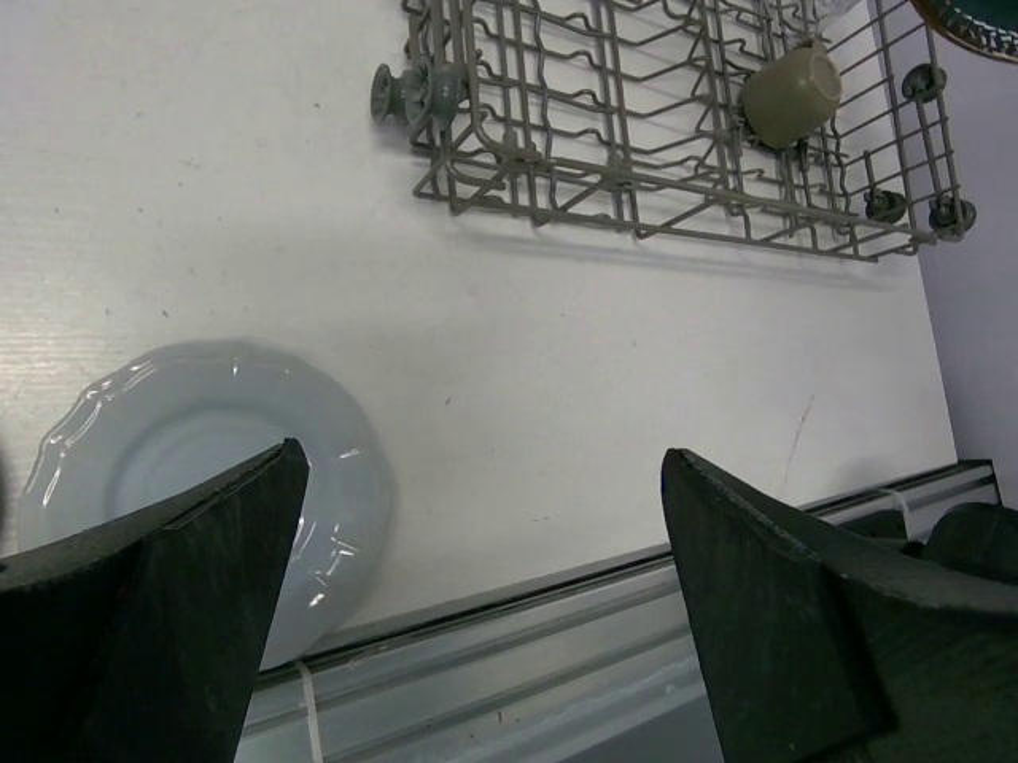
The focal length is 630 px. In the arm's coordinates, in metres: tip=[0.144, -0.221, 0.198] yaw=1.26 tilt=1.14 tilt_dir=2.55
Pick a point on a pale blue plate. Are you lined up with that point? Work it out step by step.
Pale blue plate: at (207, 461)
Going straight down, the gripper lands at: (297, 478)
Gap right in the picture ≈ -0.042 m
Gap up in the picture ≈ 0.006 m
Picture right, in the arm's axes = (cos(yaw), sin(yaw)) = (cos(1.26), sin(1.26)) = (0.306, 0.952)
Picture up, in the arm's axes = (-sin(yaw), cos(yaw)) = (-0.952, 0.306)
Move = gap right × picture right + gap up × picture up = -0.042 × (0.306, 0.952) + 0.006 × (-0.952, 0.306) = (-0.019, -0.038) m
Target = tip + move = (0.144, -0.221) + (-0.019, -0.038) = (0.125, -0.259) m
Length of the move = √((-0.019)² + (-0.038)²) = 0.042 m
Lined up (within 0.02 m)? 0.042 ≥ 0.02, so no
